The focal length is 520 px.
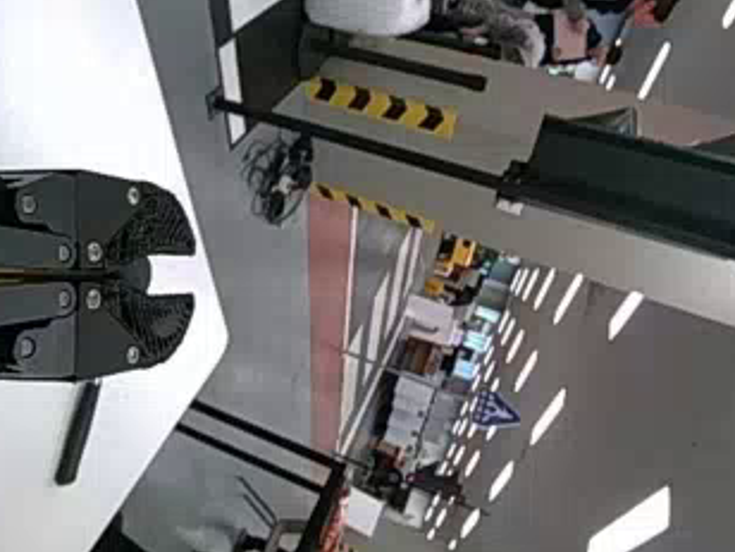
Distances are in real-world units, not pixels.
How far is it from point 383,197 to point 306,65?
2.641ft

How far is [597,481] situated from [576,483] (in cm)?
53.1

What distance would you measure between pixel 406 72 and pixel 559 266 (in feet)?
4.239

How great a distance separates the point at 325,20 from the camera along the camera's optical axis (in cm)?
232.5

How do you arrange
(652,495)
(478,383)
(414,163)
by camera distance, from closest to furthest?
(414,163) → (652,495) → (478,383)

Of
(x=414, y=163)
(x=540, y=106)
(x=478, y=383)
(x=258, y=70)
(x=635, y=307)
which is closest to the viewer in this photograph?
(x=414, y=163)

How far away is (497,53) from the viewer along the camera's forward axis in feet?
8.689

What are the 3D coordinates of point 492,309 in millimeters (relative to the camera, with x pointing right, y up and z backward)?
(2807, -751, -11673)

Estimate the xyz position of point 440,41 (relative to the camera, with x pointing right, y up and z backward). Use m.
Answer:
(0.376, 1.211, -2.672)

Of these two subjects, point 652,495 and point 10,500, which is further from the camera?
point 652,495

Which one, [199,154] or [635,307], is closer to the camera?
[199,154]

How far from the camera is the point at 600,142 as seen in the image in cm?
163.8

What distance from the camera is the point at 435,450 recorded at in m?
10.673

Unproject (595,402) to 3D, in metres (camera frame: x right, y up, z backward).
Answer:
(2.330, -1.297, -5.317)

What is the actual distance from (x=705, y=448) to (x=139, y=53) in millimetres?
3635

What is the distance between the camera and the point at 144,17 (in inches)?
59.01

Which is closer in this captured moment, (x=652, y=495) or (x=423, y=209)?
(x=423, y=209)

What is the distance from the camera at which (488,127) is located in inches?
99.60

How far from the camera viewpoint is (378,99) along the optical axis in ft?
8.552

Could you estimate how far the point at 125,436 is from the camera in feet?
2.393

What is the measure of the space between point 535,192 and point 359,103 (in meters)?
1.273

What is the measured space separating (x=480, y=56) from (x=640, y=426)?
311.1 centimetres

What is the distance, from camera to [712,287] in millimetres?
2546
